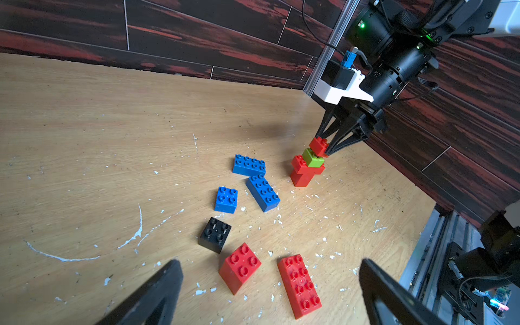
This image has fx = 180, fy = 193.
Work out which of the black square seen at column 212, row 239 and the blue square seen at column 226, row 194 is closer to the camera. The black square, it seems.
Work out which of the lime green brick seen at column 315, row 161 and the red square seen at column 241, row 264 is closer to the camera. The red square, it seems.
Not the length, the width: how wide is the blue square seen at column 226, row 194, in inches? 1.2 in wide.
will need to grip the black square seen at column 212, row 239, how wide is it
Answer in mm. 31 mm wide.
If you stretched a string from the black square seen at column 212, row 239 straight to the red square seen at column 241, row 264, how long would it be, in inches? Straight line: 2.0 in.
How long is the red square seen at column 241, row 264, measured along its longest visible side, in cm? My estimate is 4.7 cm.
